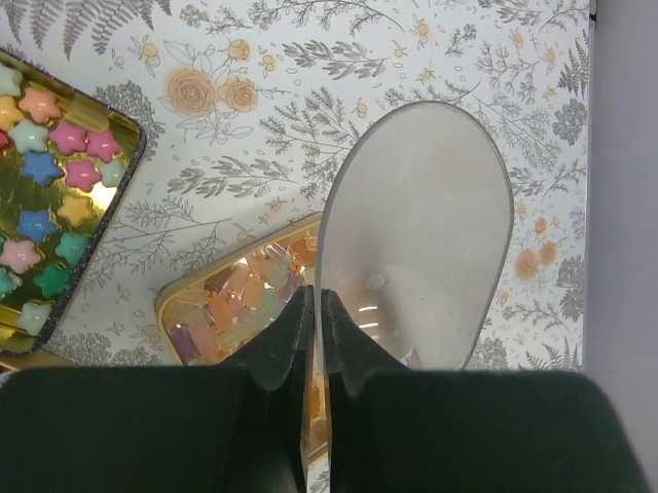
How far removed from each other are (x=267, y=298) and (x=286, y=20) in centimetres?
25.1

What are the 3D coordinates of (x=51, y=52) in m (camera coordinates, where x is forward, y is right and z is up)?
(0.294, -0.199, 0.146)

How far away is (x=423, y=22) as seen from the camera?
41.8 centimetres

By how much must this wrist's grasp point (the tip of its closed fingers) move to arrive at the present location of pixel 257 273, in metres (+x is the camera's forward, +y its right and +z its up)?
(0.204, -0.054, -0.003)

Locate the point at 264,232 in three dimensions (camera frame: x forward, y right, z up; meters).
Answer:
(0.366, -0.051, 0.016)

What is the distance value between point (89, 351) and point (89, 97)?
192 mm

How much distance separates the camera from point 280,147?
36.6 cm

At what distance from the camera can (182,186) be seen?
336 millimetres

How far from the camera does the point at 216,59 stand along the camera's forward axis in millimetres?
340

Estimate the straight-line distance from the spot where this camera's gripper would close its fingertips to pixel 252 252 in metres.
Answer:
0.206

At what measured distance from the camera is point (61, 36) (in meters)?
0.295

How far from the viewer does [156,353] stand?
1.100 feet

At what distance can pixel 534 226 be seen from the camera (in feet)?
1.644

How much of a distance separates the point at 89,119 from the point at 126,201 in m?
0.065

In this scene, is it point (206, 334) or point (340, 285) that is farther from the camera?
point (206, 334)

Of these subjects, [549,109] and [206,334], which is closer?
[206,334]

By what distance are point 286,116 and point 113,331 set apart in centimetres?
23.5

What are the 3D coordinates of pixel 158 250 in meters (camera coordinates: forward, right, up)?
(0.331, -0.133, 0.000)

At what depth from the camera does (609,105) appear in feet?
1.786

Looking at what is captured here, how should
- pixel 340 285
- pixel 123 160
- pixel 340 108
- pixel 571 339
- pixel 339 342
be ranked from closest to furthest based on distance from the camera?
1. pixel 339 342
2. pixel 340 285
3. pixel 123 160
4. pixel 340 108
5. pixel 571 339

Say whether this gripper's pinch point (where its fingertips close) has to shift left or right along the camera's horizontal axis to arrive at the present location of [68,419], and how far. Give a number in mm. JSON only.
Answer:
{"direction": "left", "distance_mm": 19}

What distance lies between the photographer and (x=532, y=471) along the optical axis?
29 mm

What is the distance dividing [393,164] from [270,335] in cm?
8.6

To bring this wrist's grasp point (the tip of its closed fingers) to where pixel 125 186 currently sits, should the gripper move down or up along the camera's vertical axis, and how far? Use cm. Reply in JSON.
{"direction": "up", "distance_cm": 6.2}

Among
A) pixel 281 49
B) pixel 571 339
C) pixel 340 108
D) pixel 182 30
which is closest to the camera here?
pixel 182 30

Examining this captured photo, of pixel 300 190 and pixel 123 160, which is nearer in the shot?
pixel 123 160

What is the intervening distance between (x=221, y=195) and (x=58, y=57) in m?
0.155
